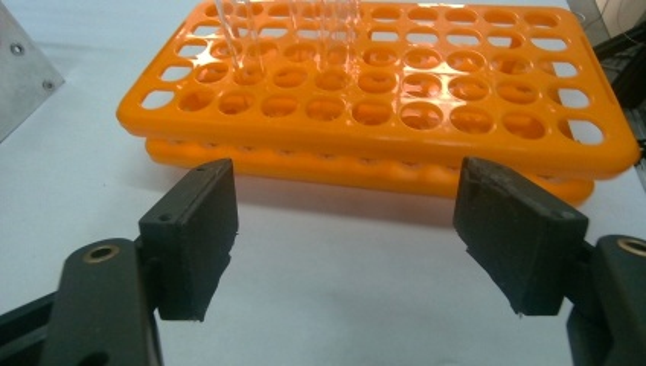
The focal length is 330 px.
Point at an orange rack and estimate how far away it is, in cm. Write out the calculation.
Location: (396, 115)
Edge pixels: (138, 80), (620, 109)
Size in pixels = √((620 − 138)² + (109 − 80)²) = 483 px
Actual size ≈ 24.0 cm
Depth = focal length × actual size / size in pixels = 330 × 24.0 / 483 = 16.4 cm
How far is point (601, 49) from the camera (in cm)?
109.3
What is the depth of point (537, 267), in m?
0.073
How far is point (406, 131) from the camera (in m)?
0.147
